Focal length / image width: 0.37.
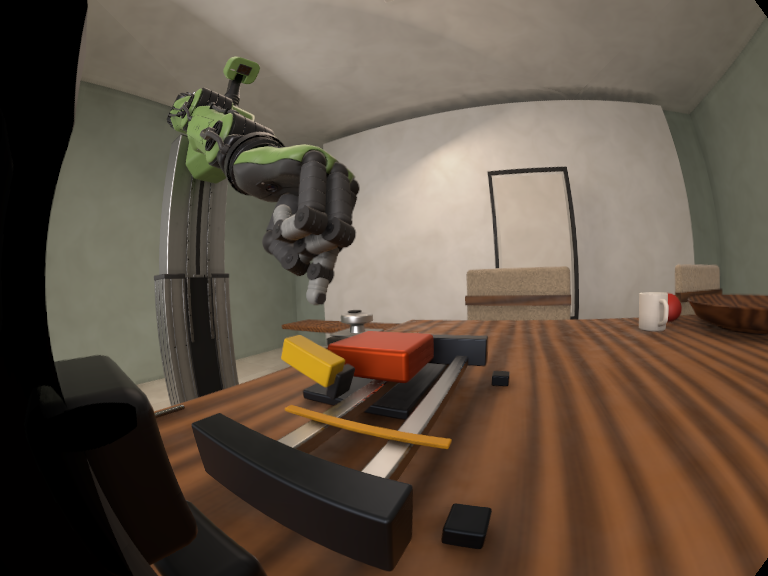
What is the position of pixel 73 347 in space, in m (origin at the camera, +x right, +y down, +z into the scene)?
(-2.713, 0.520, 1.346)

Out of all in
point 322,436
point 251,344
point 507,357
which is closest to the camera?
point 322,436

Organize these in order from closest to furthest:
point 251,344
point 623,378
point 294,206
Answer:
point 294,206
point 623,378
point 251,344

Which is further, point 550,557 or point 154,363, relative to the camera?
point 154,363

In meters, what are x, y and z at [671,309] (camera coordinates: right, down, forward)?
(0.775, 0.058, 0.479)

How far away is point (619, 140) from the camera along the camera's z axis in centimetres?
195.4

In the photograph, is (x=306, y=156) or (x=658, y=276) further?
(x=658, y=276)

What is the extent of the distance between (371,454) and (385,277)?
3.006 meters

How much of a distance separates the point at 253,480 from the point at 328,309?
3.522 m

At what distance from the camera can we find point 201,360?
0.790m

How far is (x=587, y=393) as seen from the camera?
24.6 cm

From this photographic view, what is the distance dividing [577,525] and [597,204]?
3.040 metres

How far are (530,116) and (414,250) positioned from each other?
6.615ft

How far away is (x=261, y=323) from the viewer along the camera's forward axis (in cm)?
356.0

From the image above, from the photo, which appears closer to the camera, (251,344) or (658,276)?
(658,276)

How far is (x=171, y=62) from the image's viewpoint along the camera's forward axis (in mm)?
1457

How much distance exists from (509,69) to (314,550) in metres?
3.283

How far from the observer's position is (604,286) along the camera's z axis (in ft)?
7.136

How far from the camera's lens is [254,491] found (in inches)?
3.73

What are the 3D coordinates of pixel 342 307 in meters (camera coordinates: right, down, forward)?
(-0.511, 0.240, 3.455)

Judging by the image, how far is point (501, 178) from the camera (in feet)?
7.804

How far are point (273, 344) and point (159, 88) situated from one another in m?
3.569

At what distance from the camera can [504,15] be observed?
4.403 ft
